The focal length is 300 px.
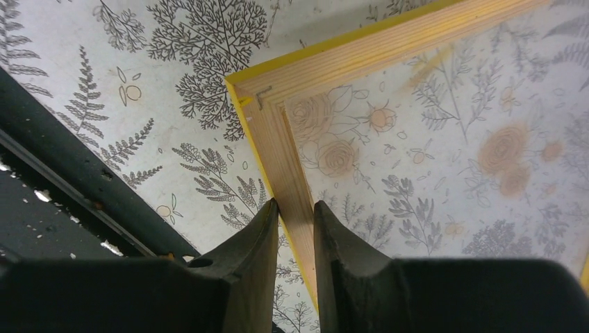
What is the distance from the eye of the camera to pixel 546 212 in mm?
291

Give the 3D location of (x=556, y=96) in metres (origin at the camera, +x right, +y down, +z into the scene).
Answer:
(0.199, -0.056, 0.227)

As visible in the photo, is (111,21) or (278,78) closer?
(278,78)

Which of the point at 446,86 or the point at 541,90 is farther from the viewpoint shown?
the point at 541,90

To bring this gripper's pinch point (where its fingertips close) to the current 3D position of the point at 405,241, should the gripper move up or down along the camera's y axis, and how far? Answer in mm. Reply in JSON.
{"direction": "down", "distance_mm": 43}

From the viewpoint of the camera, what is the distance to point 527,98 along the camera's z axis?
8.70 inches

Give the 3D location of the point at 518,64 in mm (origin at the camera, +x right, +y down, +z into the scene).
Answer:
(153, -73, 205)

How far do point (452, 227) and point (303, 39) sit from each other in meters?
0.208

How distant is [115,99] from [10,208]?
0.278ft

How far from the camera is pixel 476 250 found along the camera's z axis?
28.8 cm

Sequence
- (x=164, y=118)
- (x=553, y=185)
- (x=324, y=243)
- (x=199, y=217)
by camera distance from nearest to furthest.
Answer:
(x=324, y=243)
(x=164, y=118)
(x=199, y=217)
(x=553, y=185)

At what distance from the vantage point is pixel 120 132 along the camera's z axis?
15.9 cm

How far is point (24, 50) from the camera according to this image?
0.438ft

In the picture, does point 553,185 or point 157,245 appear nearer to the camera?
point 157,245

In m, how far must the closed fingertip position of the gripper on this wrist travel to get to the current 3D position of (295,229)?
0.015

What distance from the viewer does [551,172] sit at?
266mm

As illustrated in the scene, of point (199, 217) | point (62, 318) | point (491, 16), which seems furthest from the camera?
point (199, 217)

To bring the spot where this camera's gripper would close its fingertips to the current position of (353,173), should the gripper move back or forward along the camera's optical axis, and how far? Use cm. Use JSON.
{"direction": "forward", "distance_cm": 6.1}

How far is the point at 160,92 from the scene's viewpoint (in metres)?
0.155

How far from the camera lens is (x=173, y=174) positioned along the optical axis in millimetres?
177

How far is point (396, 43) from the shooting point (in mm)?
122

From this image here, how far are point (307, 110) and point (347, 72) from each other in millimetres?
62

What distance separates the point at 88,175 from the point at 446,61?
0.227 m

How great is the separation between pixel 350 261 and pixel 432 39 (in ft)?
0.343

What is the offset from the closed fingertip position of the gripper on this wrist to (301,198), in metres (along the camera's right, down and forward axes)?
(0.003, -0.005, -0.004)

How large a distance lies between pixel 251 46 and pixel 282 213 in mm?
88

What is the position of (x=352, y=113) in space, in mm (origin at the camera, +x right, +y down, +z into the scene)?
(35, -36, 189)
